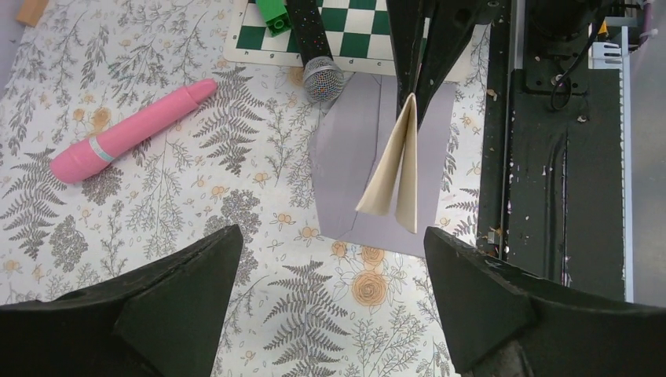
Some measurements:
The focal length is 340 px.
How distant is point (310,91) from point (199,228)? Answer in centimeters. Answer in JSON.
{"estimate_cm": 22.2}
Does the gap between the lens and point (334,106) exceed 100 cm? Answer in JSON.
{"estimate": false}
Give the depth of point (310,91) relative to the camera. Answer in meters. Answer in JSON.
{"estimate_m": 0.409}
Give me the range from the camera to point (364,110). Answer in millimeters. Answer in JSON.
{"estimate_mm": 430}
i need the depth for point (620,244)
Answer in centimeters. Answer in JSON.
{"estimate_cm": 36.2}
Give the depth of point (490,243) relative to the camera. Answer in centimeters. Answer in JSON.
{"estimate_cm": 39.6}
